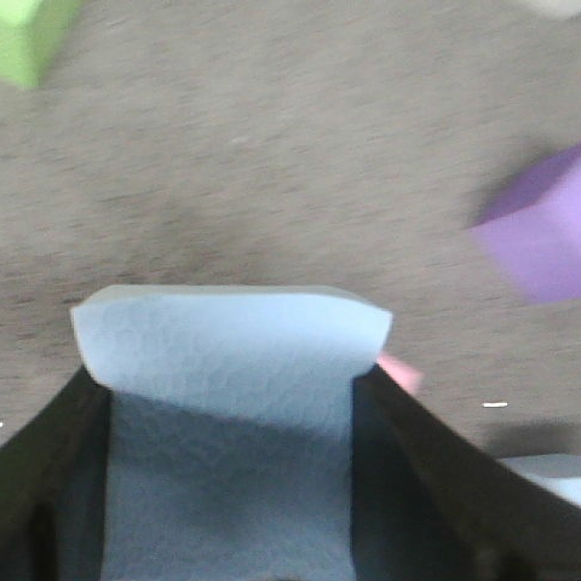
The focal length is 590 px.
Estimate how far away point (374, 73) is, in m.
0.348
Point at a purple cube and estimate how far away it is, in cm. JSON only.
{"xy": [547, 230], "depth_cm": 30.0}
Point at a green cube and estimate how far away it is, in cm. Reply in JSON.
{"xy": [6, 36], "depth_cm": 25.3}
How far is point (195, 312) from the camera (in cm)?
10.3
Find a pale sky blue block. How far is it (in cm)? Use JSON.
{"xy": [230, 378], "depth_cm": 10.5}
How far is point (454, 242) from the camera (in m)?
0.342
